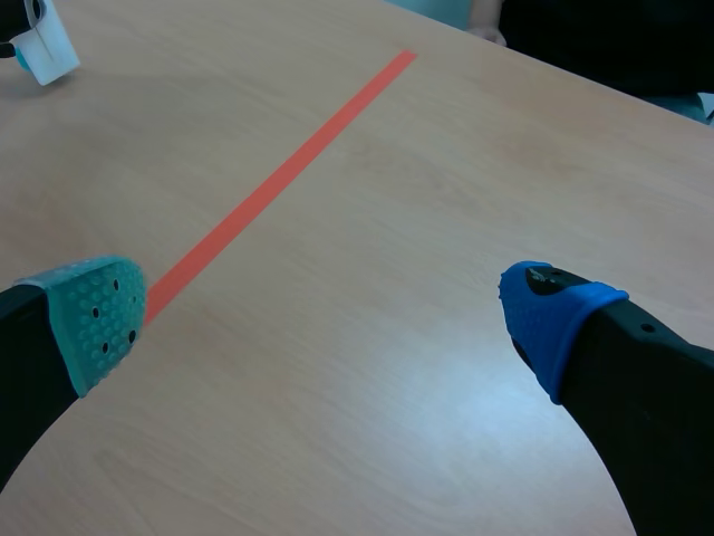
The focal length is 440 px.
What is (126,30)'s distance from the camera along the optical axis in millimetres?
514

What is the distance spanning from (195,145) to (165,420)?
0.260 meters

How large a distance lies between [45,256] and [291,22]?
0.412 metres

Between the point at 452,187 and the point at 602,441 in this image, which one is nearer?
the point at 602,441

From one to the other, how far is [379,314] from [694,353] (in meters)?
0.283

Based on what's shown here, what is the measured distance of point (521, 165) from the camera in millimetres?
455

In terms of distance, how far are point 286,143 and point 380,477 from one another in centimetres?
31.5

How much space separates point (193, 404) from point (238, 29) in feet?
1.524

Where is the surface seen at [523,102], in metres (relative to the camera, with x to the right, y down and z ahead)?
(0.191, -0.196, 0.518)

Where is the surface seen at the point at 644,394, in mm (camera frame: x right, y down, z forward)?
(45, 21, 70)

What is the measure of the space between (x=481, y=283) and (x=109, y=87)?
16.85 inches

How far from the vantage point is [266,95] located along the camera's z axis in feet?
1.554

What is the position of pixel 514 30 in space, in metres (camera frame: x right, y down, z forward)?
(0.253, -0.395, 0.725)

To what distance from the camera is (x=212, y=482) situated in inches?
10.40

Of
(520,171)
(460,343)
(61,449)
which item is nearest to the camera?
(61,449)

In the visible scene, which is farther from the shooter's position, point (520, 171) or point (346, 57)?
point (346, 57)

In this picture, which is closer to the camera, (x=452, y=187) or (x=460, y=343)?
(x=460, y=343)

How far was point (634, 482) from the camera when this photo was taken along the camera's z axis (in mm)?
73

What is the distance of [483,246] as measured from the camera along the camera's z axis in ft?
1.279

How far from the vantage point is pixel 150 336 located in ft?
1.020

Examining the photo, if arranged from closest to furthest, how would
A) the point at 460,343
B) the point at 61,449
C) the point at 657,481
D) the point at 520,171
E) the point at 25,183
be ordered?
the point at 657,481 < the point at 61,449 < the point at 460,343 < the point at 25,183 < the point at 520,171

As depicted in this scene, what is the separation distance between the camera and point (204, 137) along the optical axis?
42.8 cm

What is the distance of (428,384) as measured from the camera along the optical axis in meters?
0.314
